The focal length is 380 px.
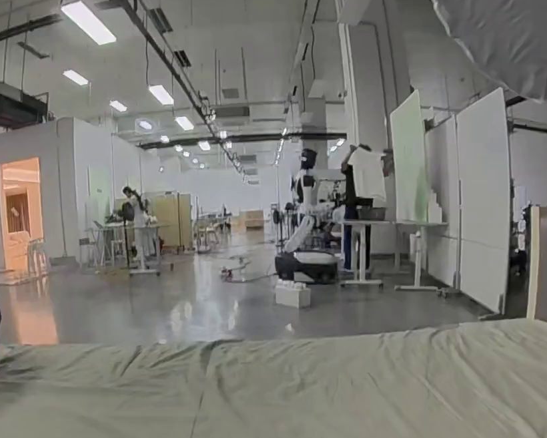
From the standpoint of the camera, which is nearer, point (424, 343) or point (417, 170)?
point (424, 343)

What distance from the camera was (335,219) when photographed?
4470 millimetres

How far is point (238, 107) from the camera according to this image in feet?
26.04

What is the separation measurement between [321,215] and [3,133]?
658.4 centimetres

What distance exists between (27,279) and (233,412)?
6.17 m

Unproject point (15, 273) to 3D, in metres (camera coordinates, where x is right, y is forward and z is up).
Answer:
(-4.618, 5.717, -0.802)

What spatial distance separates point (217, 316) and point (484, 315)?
2259 millimetres

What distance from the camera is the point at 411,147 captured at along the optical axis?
420.2 centimetres

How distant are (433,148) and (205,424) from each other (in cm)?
420.7

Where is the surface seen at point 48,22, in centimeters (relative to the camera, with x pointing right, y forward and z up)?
(-281.6, 408.3, 276.3)

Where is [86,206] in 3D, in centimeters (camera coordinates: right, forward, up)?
(-355.5, 673.4, 34.3)

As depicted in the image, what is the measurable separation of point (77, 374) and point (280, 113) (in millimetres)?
7787

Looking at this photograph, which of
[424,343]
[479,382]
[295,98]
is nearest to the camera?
[479,382]

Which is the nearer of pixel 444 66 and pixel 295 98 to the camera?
pixel 444 66

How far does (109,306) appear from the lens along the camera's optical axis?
3662mm

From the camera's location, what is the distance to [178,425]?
574 millimetres

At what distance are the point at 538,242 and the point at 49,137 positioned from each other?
303.27 inches

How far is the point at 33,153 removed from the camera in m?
6.47

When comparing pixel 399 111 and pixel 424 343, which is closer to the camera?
pixel 424 343

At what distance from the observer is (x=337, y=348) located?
955mm

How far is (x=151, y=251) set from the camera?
655.9cm

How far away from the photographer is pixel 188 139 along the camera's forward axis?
24.626 feet

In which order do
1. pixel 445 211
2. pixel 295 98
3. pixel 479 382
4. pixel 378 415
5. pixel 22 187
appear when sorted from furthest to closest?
pixel 295 98, pixel 22 187, pixel 445 211, pixel 479 382, pixel 378 415
